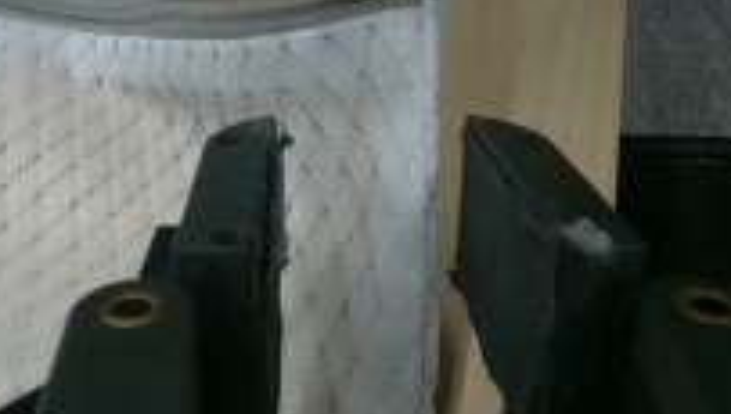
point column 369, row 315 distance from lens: 11.6cm
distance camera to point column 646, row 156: 27.3cm
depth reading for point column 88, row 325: 6.2cm
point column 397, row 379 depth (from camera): 11.1cm
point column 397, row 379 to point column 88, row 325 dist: 5.7cm
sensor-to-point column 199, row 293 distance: 6.8cm
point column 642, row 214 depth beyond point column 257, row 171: 18.2cm
